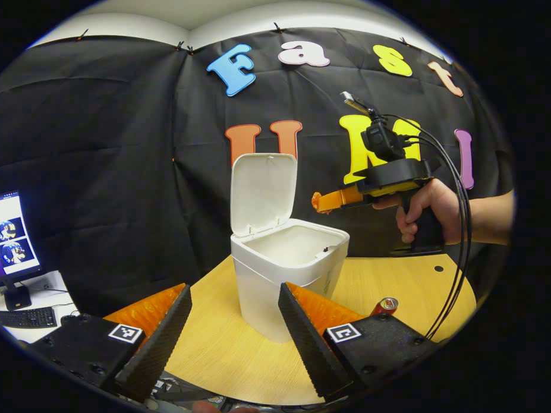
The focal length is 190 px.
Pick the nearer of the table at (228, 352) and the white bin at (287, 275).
the white bin

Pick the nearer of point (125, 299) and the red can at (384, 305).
the red can at (384, 305)

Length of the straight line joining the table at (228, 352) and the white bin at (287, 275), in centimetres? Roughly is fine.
30cm

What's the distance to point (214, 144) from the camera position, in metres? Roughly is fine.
0.75m

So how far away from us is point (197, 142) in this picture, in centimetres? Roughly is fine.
74cm

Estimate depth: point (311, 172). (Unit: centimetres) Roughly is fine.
70cm

